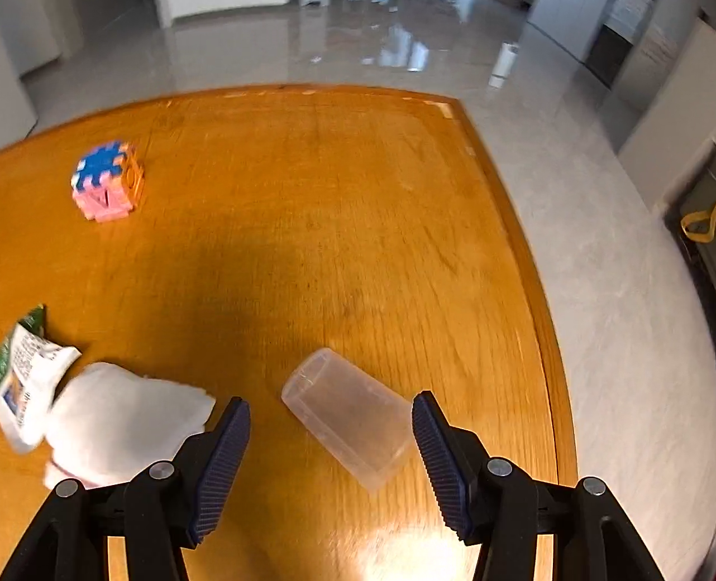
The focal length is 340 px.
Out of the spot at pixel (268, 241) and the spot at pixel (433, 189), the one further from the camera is the spot at pixel (433, 189).
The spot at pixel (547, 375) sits 18.8 cm from the camera.
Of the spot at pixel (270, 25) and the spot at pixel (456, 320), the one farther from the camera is the spot at pixel (270, 25).
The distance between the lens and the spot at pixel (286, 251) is 20.0 cm.
